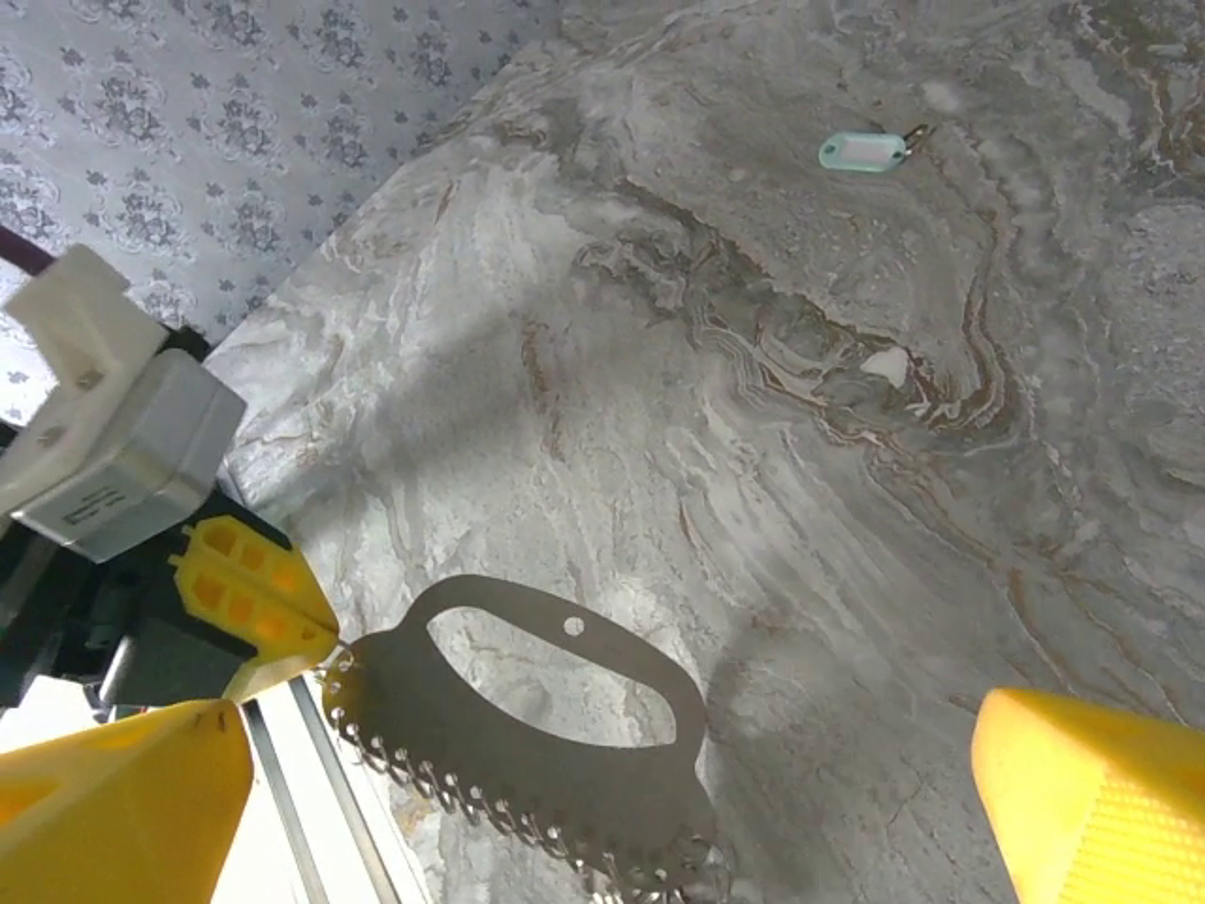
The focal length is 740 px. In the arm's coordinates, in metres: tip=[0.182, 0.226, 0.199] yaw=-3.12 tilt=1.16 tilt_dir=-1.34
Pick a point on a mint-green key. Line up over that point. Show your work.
Mint-green key: pixel (867, 151)
Going straight down, the gripper lands at: (881, 901)
Offset right in the image ≈ 0.078 m
Offset up in the image ≈ 0.340 m
Image right, in the arm's axes = (cos(yaw), sin(yaw)) = (cos(-3.12), sin(-3.12)) = (-1.000, -0.022)
Image up, in the arm's axes = (-sin(yaw), cos(yaw)) = (0.022, -1.000)
Move = offset right × image right + offset up × image up = 0.078 × (-1.000, -0.022) + 0.340 × (0.022, -1.000) = (-0.071, -0.342) m
Target = tip + move = (0.182, 0.226) + (-0.071, -0.342) = (0.111, -0.116) m
Length of the move = √((-0.071)² + (-0.342)²) = 0.349 m
Lined up to begin with (within 0.02 m)? 0.349 ≥ 0.02, so no
